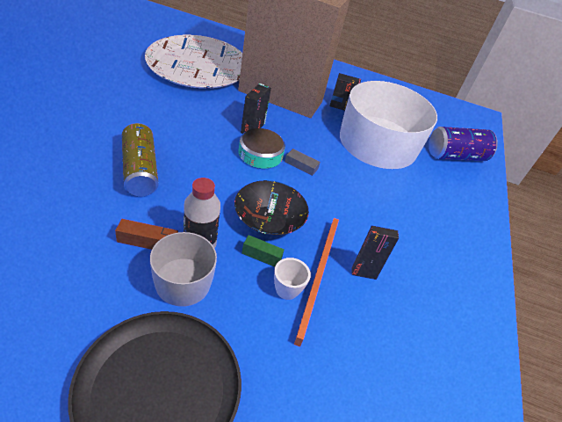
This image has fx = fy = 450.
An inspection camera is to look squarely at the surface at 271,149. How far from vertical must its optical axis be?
1 degree.
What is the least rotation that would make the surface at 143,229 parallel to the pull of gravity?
90 degrees.
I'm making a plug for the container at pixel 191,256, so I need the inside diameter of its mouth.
82 millimetres.
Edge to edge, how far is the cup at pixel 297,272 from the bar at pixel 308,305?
10 millimetres.
